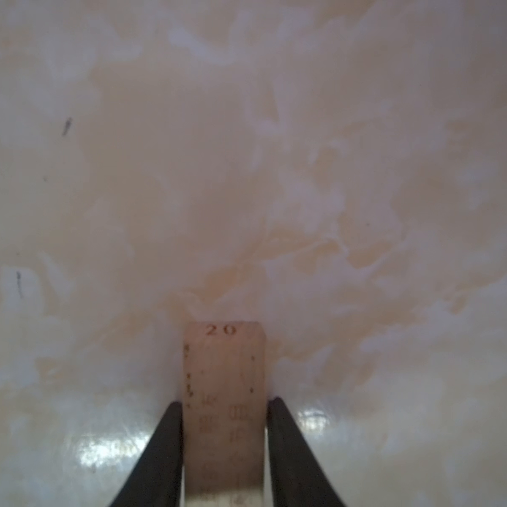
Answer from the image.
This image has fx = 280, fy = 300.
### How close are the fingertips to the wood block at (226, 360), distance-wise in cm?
2.8

